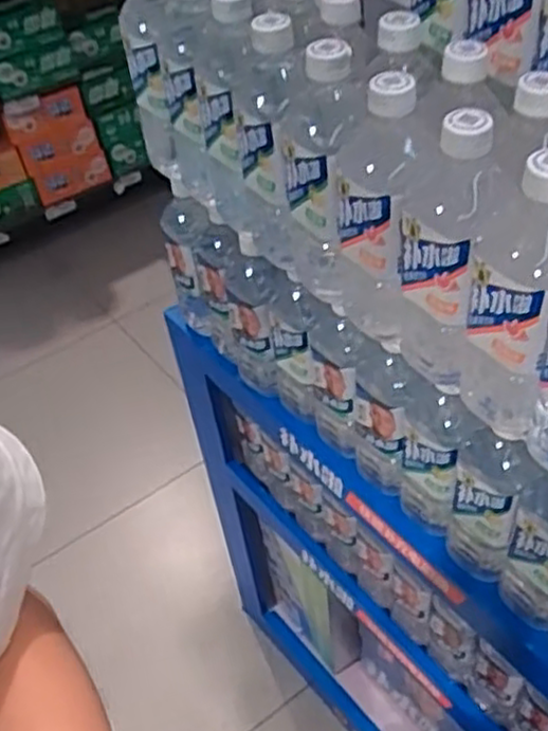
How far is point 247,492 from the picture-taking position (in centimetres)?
113.7

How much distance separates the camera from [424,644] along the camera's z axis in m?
0.888

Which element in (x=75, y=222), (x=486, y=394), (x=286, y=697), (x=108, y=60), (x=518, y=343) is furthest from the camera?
(x=75, y=222)

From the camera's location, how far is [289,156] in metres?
0.583

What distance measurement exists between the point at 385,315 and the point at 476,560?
24.1 cm

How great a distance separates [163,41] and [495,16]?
320 millimetres

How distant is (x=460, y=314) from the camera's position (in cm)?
52.0

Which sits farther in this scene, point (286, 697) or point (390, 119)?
point (286, 697)

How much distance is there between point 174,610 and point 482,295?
4.426 feet

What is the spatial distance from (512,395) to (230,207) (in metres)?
0.368

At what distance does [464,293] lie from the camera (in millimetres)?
506

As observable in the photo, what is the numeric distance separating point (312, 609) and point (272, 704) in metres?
0.258

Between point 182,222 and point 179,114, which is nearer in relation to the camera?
point 179,114

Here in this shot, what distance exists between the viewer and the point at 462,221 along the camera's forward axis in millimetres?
499

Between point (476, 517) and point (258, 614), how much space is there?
3.117ft

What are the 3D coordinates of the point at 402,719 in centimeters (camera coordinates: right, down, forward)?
(22.6, 62.3, 126.8)

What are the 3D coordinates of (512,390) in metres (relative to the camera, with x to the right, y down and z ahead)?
(0.163, 0.018, 0.511)

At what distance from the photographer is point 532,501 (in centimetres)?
56.8

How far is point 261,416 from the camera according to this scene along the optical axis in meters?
0.943

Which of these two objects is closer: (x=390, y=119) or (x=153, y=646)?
(x=390, y=119)

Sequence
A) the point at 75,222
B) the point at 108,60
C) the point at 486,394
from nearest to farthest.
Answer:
the point at 486,394, the point at 108,60, the point at 75,222

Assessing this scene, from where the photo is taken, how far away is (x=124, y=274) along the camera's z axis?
249.6cm

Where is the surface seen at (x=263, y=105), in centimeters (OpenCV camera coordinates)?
(-0.6, -19.9, 61.7)
